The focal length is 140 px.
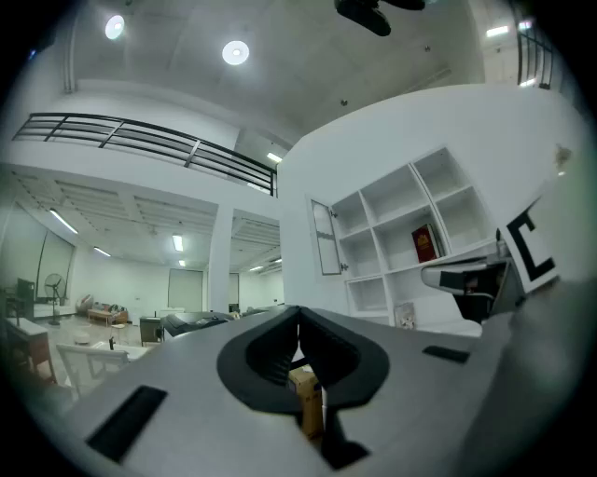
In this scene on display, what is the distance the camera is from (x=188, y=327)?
0.598 metres

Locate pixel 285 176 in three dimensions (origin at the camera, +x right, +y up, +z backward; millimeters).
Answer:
(-220, 1129, -2447)

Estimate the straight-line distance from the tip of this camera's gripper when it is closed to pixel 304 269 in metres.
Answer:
1.619

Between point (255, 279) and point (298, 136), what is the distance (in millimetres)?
6157

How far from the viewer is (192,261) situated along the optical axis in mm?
4615

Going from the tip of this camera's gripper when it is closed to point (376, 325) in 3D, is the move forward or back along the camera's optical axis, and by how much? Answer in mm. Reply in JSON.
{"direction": "back", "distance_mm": 42}

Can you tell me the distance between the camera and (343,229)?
1224 mm

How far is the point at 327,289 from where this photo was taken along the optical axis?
4.524ft

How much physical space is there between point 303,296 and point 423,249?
4.348 feet

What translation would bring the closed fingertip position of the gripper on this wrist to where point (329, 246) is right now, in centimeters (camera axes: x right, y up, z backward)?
(21.9, -0.6, -88.1)

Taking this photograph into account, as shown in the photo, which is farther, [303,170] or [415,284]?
[303,170]

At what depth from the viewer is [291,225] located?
2.051 m

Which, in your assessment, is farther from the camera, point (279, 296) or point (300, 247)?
point (279, 296)

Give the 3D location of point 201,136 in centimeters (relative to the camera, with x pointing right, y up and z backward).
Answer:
(-202.6, 213.4, -221.8)

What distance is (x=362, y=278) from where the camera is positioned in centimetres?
89.1

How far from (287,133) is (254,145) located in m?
1.014

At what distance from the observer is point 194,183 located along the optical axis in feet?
5.096

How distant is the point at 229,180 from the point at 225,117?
1982 mm

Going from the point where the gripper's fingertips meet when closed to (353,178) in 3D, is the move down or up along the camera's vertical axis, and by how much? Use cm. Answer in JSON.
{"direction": "up", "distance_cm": 68.3}

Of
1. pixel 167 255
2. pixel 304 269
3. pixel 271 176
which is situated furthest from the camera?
pixel 167 255

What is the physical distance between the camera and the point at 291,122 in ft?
11.763

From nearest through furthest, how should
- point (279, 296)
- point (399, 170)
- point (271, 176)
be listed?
1. point (399, 170)
2. point (271, 176)
3. point (279, 296)

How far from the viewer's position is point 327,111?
9.922 ft

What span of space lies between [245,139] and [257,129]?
0.436m

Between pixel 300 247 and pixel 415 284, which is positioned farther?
pixel 300 247

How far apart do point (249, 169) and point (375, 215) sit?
8.096 ft

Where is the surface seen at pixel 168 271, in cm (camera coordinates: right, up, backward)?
(-553.6, -143.6, -468.7)
